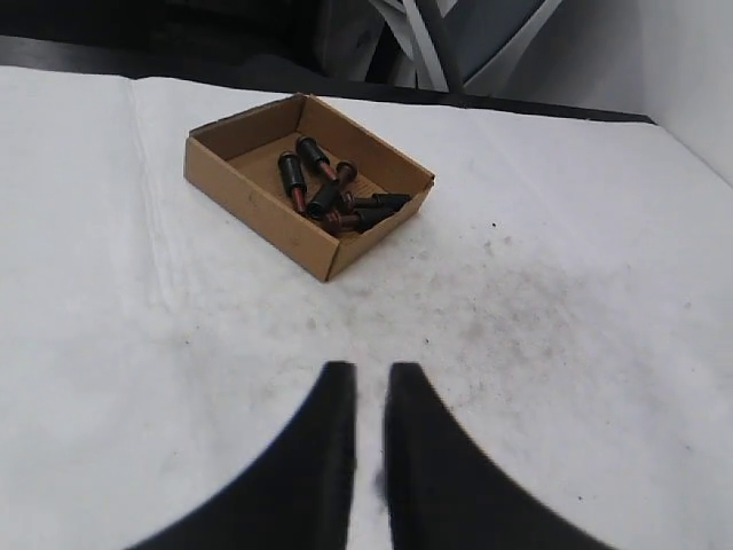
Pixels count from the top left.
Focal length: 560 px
Check whether the width of the cardboard box is under 71mm. Reply YES or NO. -> NO.
So how far away from us is the cardboard box in this picture? -> Roughly 482mm.
